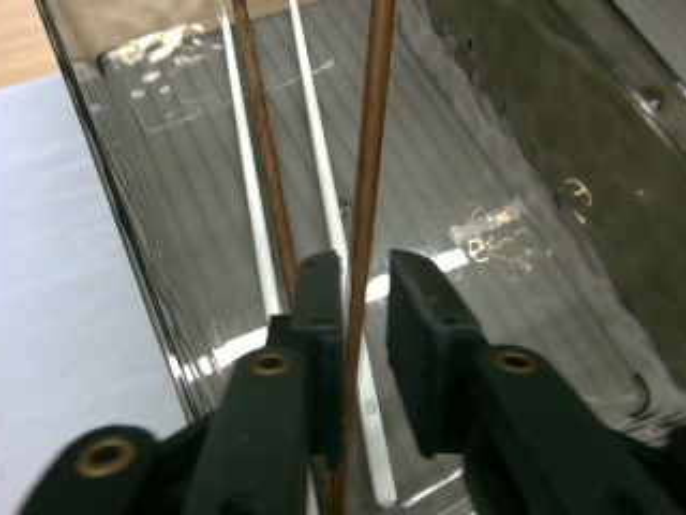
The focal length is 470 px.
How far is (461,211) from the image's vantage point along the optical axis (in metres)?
0.209

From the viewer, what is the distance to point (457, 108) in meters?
0.227

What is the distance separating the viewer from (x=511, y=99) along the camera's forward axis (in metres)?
0.195

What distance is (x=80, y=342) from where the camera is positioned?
0.580ft

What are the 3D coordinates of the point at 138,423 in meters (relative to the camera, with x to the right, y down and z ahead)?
(-0.076, 0.061, 0.168)

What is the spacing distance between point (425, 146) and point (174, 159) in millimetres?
115

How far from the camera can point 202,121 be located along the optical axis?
215 millimetres

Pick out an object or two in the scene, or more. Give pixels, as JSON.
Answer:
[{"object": "brown chopstick", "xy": [365, 204]}]

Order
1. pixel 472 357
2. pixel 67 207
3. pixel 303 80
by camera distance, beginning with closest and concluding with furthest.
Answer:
pixel 472 357 < pixel 67 207 < pixel 303 80

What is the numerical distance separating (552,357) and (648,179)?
0.076 metres

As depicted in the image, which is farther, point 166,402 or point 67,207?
point 67,207

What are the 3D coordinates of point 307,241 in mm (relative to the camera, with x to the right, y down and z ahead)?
(-15, -7, 198)

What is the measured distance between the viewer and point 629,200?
163 mm

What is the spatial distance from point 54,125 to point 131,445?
8.06 inches

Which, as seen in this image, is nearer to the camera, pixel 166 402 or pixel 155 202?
pixel 166 402

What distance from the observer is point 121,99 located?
21.6 cm

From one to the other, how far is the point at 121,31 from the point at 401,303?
21.0cm

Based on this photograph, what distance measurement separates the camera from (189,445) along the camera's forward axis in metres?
0.064
